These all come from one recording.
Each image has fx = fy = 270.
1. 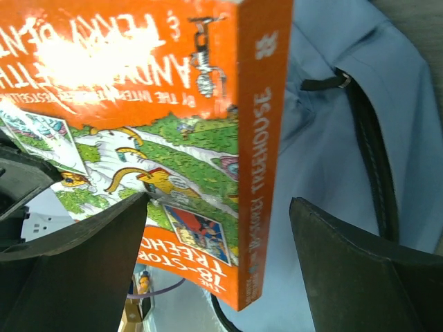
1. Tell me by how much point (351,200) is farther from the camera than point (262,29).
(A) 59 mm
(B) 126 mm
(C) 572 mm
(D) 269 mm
(B)
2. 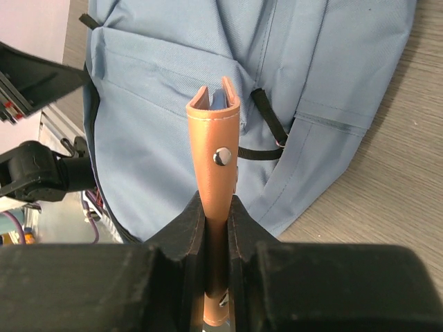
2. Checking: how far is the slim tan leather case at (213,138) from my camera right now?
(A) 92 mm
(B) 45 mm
(A)
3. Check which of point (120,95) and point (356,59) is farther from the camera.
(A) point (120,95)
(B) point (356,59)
(A)
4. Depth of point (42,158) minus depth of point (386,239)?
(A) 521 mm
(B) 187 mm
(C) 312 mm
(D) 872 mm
(B)
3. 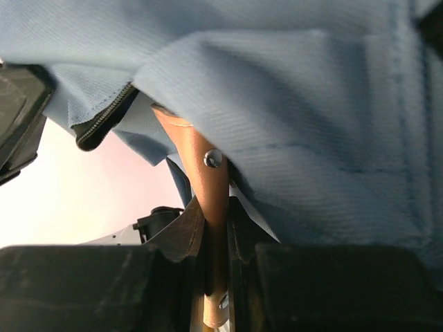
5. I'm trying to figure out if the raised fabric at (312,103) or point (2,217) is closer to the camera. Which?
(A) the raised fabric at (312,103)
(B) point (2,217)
(A)
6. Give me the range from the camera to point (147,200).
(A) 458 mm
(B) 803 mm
(B)
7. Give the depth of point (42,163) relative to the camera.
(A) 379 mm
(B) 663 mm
(B)
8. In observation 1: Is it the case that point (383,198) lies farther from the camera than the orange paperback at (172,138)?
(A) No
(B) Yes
(B)
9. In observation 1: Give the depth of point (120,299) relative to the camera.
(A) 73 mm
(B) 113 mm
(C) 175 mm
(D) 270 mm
(B)
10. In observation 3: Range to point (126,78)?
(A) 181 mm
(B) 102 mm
(B)
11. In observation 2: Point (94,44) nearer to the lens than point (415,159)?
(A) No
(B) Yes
(A)
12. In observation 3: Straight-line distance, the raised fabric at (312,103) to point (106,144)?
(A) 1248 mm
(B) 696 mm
(B)
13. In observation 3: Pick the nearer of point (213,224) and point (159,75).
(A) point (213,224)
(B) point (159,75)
(B)
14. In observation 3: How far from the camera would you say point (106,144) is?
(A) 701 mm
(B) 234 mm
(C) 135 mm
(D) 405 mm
(A)
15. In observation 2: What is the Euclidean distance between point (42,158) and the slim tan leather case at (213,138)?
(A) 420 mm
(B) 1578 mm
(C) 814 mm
(A)
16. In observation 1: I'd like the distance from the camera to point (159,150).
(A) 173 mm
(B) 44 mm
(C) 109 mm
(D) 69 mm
(C)
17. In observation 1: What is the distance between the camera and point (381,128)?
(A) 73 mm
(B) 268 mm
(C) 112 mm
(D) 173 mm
(D)
